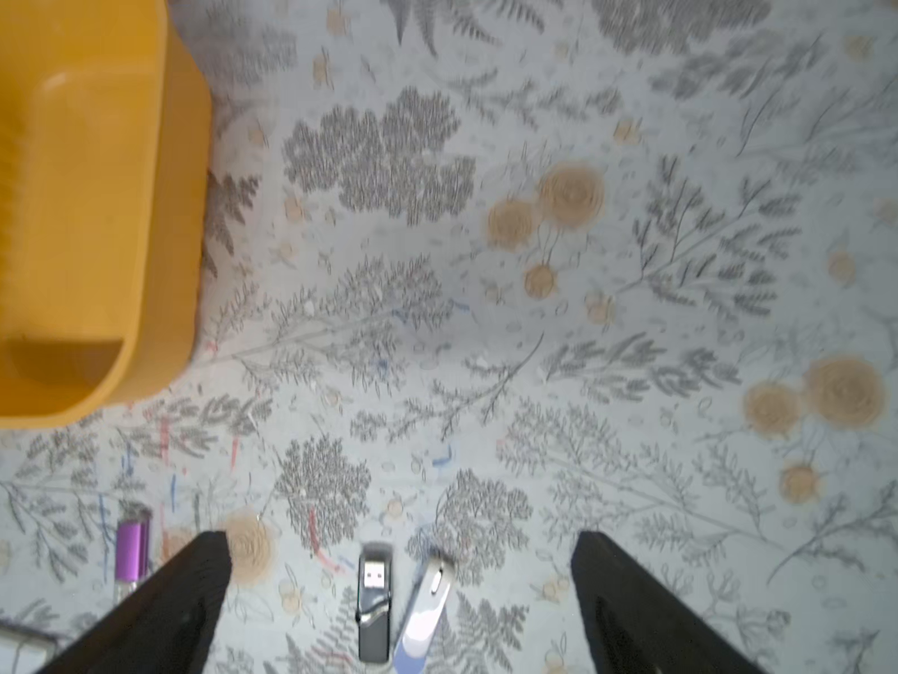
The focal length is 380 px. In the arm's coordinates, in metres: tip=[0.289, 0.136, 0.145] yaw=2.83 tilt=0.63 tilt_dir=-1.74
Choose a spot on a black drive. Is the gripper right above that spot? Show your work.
Black drive: at (374, 600)
Spot straight below the gripper: (426, 464)
Offset right in the image ≈ -0.030 m
Offset up in the image ≈ -0.070 m
Image right, in the arm's axes = (cos(yaw), sin(yaw)) = (cos(2.83), sin(2.83)) = (-0.952, 0.307)
Image up, in the arm's axes = (-sin(yaw), cos(yaw)) = (-0.307, -0.952)
Move = offset right × image right + offset up × image up = -0.030 × (-0.952, 0.307) + (-0.070) × (-0.307, -0.952) = (0.050, 0.057) m
Goal = tip + move = (0.289, 0.136) + (0.050, 0.057) = (0.339, 0.193) m
Distance to move = √(0.050² + 0.057²) = 0.076 m
Lined up (within 0.02 m)? 0.076 ≥ 0.02, so no
